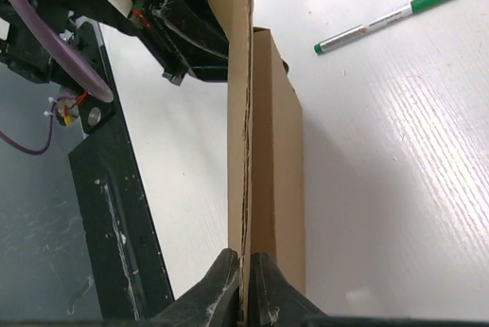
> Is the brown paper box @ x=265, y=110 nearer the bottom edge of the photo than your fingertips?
no
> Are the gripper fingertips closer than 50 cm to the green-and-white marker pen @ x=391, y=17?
yes
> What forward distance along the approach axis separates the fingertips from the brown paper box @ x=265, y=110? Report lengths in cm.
13.7 cm
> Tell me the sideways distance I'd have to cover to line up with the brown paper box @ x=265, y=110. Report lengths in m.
right 0.011 m
